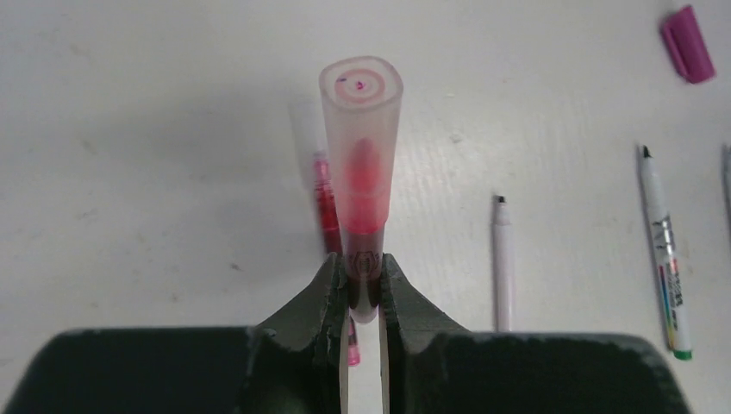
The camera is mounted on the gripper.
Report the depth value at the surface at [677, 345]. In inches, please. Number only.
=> 9.1
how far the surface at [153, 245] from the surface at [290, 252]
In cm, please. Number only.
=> 6.9
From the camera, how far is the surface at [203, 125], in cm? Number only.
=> 18.5
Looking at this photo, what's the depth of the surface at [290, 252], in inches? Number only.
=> 7.8
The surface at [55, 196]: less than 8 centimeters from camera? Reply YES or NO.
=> NO
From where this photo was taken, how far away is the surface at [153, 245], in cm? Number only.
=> 18.9
